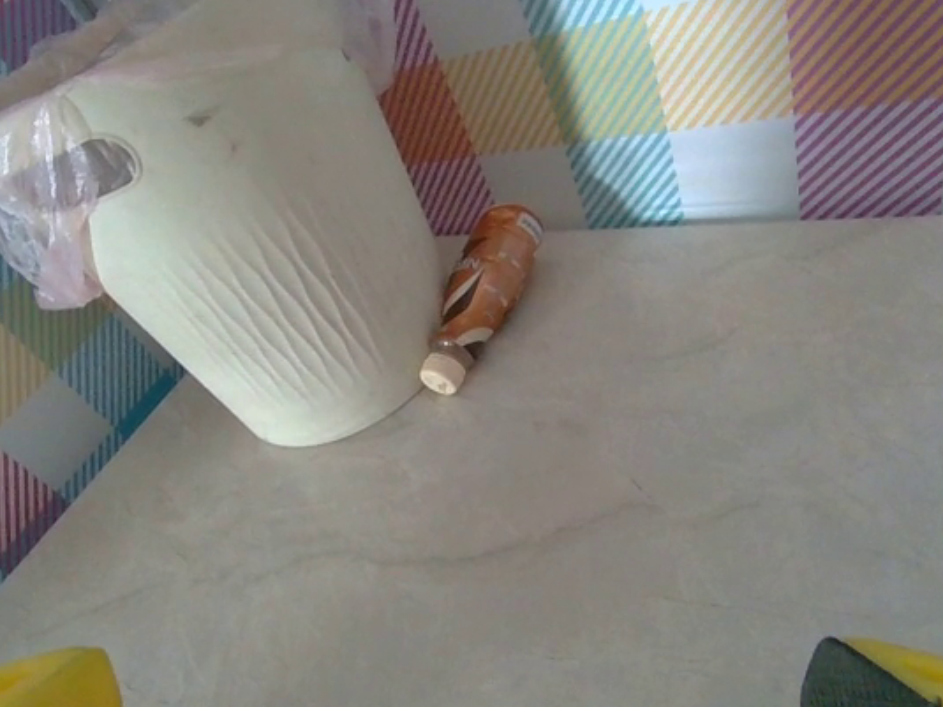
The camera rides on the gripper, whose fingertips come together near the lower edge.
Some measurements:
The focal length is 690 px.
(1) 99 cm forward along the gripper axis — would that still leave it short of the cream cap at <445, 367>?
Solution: no
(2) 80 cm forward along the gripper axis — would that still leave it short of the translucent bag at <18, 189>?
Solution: no
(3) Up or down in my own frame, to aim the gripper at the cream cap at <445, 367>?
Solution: down
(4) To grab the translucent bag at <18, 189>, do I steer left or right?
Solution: left
